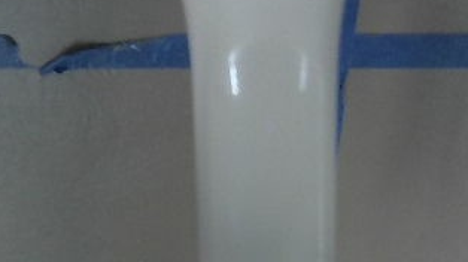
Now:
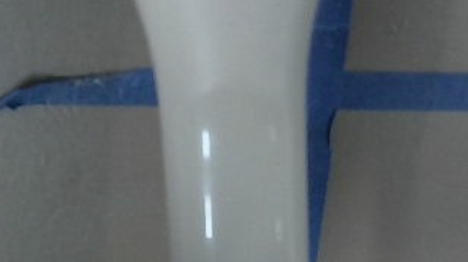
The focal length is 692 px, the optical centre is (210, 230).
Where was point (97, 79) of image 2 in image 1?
[133, 45]
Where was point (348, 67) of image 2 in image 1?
[358, 30]
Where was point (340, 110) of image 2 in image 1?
[352, 69]
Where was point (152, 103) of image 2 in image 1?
[184, 64]
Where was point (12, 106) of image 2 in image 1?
[58, 70]
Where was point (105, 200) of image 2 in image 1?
[140, 152]
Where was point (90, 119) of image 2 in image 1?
[127, 81]
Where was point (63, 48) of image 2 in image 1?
[103, 17]
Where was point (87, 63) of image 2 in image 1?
[124, 30]
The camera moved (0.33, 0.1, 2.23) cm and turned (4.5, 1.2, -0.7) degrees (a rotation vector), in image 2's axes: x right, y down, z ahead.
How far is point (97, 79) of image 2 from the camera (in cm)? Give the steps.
Match in image 1: (133, 45)
Lens distortion: small
With the camera's turn undone = (133, 45) rotated by (-4.5, -1.2, 0.7) degrees = (122, 101)
Parallax in x = 122 - 97 = 25 px
Pixels from centre = 122 - 210 = -88 px
Depth = (focal length · move right - pixels from centre · move ahead) / parallax = (692 · 0.33 - (-88) · 2.23) / 25 = (228.36 - (-196.24)) / 25 = 424.6 / 25 = 17.0 cm
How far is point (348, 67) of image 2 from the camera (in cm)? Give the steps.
Match in image 1: (358, 30)
Lens distortion: small
With the camera's turn undone = (358, 30) rotated by (-4.5, -1.2, 0.7) degrees = (342, 90)
Parallax in y = 90 - 67 = 23 px
Pixels from centre = 90 - 230 = -140 px
Depth = (focal length · move down - pixels from centre · move ahead) / parallax = (692 · 0.1 - (-140) · 2.23) / 23 = (69.2 - (-312.2)) / 23 = 381.4 / 23 = 16.6 cm
